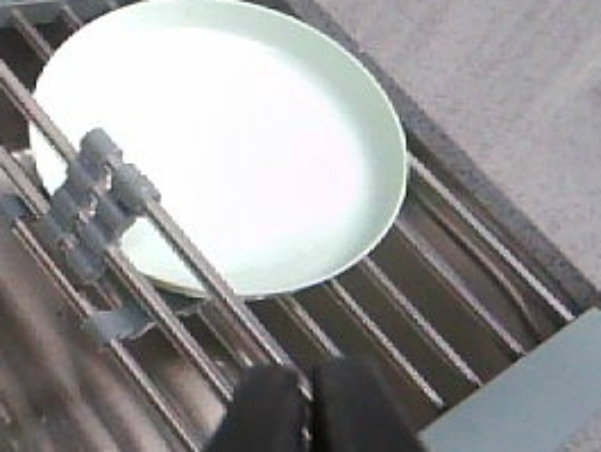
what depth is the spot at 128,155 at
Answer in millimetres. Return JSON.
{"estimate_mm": 539}

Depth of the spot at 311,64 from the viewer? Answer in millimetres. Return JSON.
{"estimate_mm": 600}

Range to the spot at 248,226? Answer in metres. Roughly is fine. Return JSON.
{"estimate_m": 0.54}

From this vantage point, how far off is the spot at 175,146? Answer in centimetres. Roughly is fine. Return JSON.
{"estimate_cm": 55}

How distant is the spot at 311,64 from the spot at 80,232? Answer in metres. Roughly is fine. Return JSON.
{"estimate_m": 0.18}

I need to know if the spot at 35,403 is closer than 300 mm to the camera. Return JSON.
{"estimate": false}

